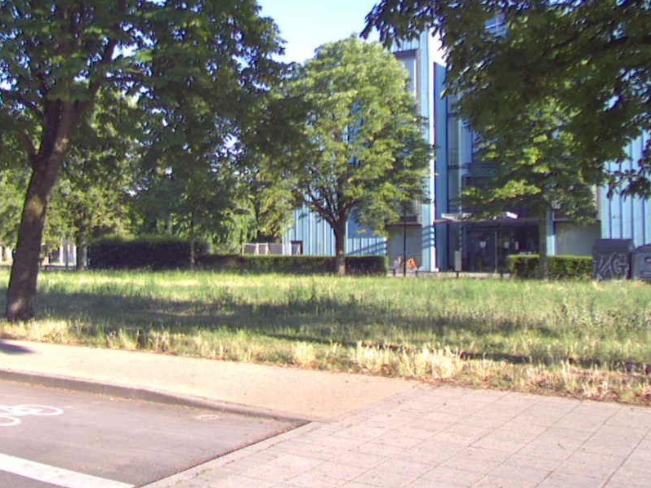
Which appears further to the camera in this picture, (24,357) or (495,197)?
(495,197)

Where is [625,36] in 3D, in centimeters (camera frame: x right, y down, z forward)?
(374, -261, 1144)

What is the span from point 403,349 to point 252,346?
5.80 ft

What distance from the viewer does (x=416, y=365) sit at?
28.5ft

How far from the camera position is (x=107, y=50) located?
12206 mm

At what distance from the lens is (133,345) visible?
10172mm

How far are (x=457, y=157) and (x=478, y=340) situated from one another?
4512 cm

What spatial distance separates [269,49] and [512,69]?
11.4 feet

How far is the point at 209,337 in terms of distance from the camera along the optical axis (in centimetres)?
1075

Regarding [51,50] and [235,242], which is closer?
[51,50]

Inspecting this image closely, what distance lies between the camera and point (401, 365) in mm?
8878

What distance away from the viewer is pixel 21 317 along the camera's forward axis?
12.0 meters

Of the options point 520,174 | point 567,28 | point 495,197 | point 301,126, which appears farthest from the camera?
point 520,174

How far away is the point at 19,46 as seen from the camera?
9.60m

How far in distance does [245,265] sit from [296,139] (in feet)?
113

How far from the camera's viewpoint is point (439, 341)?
435 inches

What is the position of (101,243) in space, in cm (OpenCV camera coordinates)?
(-1469, -1, 5216)

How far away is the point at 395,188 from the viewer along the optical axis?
35.2 metres

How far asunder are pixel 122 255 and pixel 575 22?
140 ft

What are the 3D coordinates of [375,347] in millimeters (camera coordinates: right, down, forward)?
(564, 1232, 10419)

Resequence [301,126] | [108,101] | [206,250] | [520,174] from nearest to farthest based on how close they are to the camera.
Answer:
[301,126]
[108,101]
[520,174]
[206,250]

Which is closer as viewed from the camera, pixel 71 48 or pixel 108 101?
pixel 71 48

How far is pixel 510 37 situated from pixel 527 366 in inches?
166
